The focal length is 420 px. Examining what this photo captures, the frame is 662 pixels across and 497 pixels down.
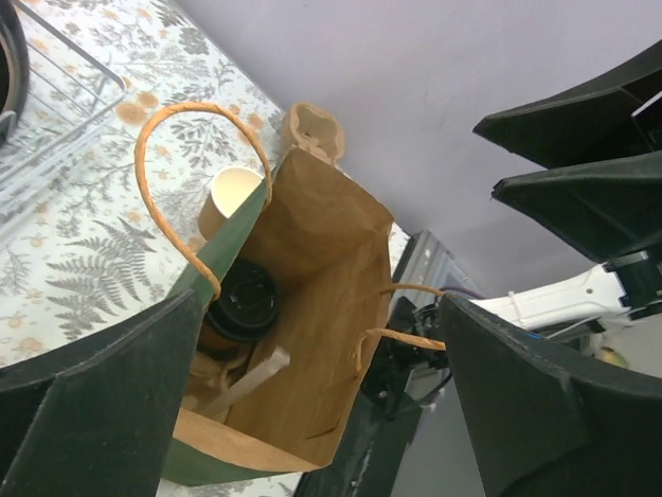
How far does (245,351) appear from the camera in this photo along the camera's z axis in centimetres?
46.1

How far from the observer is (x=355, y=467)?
0.540 m

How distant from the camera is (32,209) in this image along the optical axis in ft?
1.459

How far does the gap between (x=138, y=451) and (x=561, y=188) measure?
0.212 metres

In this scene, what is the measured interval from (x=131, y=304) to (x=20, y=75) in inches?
10.16

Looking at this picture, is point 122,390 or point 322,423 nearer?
point 122,390

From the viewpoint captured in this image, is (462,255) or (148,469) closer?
(148,469)

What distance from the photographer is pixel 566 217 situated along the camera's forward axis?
225mm

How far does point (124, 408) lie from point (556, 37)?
67.7cm

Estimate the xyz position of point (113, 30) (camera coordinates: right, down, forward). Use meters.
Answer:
(-0.328, -0.330, 0.617)

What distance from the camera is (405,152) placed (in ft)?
2.494

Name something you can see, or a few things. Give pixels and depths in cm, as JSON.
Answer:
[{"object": "black lid", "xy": [242, 300], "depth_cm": 41.2}, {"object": "paper-wrapped straw", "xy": [247, 379], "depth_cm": 41.8}]

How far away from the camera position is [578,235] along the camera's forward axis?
0.233m

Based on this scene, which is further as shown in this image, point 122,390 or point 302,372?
point 302,372

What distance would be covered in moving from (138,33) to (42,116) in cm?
23.4

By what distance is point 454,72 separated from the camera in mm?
648

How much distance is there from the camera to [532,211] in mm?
223

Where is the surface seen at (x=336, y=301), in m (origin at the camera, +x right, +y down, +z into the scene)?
(0.005, 0.048, 0.377)
